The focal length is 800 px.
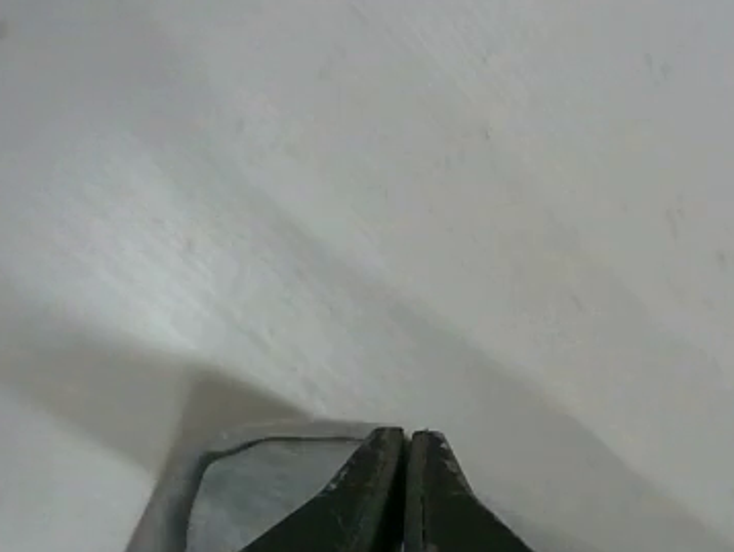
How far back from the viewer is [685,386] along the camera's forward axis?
34.5 cm

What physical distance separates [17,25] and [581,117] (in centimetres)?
18.5

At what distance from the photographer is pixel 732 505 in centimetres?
38.1

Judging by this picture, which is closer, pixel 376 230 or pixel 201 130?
pixel 201 130

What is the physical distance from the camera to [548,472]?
0.30m

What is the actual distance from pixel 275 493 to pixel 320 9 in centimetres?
13.6

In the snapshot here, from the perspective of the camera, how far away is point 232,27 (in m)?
0.22

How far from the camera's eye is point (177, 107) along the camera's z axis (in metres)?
0.21

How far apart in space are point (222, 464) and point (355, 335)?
55 millimetres

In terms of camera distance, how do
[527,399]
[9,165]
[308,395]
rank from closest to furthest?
[9,165]
[308,395]
[527,399]

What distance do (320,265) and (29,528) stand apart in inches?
4.07

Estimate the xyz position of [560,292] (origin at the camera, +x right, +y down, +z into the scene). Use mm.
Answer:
(72, 6, 294)

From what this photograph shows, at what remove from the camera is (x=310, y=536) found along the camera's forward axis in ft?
0.30

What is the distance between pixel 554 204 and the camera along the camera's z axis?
0.29m

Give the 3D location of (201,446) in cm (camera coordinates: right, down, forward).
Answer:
(-4.5, 4.7, 22.1)

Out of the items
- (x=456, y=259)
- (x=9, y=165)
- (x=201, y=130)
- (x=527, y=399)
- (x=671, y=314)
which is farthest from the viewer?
(x=671, y=314)

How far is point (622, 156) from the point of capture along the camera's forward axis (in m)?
0.30

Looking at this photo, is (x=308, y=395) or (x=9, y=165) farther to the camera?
(x=308, y=395)

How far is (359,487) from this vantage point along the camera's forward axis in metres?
0.11

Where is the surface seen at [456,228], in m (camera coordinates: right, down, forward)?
(0.029, -0.015, 0.263)

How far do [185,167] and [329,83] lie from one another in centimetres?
4.9

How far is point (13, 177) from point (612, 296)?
21.6 cm

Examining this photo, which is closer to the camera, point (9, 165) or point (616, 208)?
point (9, 165)
